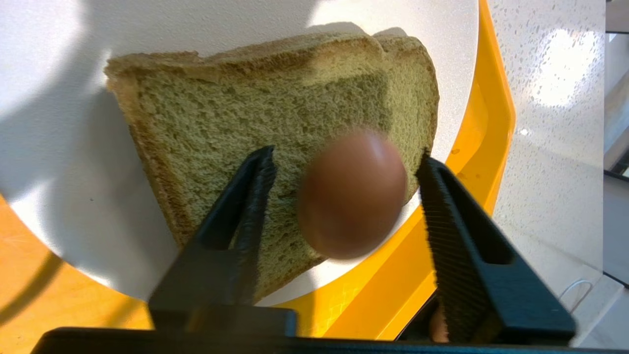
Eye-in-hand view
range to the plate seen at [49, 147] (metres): 0.093
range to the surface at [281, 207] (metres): 0.135
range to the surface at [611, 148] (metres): 0.403
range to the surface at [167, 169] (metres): 0.104
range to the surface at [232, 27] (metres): 0.106
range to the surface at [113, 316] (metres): 0.147
